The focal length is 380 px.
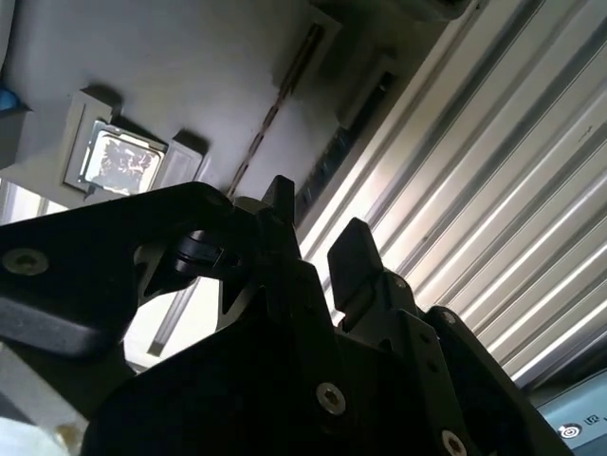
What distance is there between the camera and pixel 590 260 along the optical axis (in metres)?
0.243

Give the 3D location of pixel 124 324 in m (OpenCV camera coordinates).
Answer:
(-0.031, 0.017, 0.066)

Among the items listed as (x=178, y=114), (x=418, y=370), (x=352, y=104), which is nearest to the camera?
(x=418, y=370)

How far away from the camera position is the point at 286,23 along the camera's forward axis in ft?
0.558

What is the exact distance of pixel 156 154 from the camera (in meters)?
0.195

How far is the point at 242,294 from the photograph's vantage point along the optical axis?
0.100 meters

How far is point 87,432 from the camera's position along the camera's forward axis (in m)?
0.052

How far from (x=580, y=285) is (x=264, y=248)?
253mm

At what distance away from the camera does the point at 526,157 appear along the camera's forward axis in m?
0.209

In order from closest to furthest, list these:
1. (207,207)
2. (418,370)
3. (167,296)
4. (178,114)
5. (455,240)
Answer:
(418,370) → (207,207) → (178,114) → (455,240) → (167,296)

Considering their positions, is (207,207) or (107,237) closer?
(107,237)

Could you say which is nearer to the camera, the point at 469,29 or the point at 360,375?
the point at 360,375

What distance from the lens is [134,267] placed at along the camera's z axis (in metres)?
0.076

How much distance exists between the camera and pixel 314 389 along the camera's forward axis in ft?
0.205

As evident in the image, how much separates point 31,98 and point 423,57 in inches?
7.65

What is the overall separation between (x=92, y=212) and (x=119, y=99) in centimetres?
12.8

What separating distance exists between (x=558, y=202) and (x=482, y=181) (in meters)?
0.051

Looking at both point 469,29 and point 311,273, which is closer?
point 311,273

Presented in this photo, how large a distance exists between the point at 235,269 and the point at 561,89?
0.194 metres

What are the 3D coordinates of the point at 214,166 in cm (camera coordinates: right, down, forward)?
(-4.8, -3.3, 20.3)

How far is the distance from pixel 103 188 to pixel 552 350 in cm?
32.8

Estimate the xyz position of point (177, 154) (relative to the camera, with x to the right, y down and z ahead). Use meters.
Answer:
(-0.064, -0.037, 0.191)

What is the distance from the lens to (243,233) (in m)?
0.103
